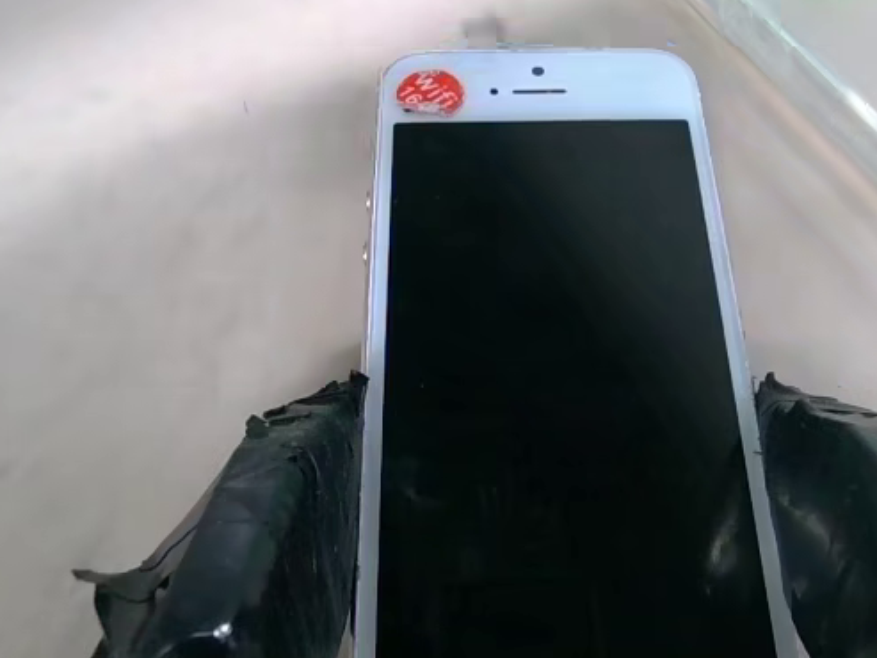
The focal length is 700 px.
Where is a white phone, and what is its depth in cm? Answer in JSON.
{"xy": [573, 621], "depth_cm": 8.6}
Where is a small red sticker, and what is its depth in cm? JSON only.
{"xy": [431, 91], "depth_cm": 12.2}
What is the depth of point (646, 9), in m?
0.147
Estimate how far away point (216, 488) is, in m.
0.071
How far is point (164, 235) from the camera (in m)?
0.123
